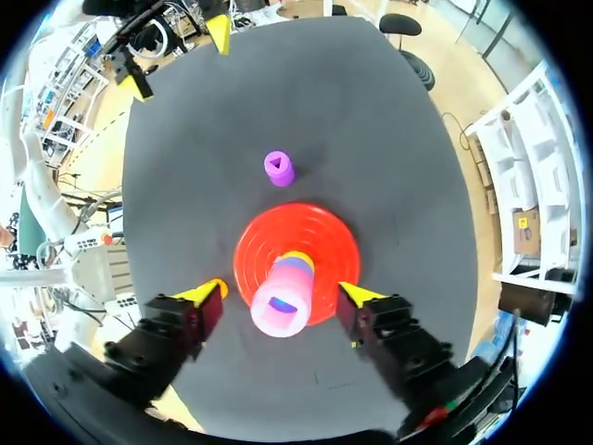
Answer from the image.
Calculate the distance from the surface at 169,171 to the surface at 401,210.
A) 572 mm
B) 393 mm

B) 393 mm

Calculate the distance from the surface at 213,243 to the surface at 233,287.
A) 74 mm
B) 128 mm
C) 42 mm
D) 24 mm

A) 74 mm

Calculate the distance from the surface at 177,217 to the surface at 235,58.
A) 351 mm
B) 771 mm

A) 351 mm

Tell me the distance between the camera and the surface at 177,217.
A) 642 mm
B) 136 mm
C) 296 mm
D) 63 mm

C) 296 mm

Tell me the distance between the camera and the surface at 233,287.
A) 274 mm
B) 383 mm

A) 274 mm

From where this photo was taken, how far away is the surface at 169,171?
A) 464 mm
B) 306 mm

B) 306 mm

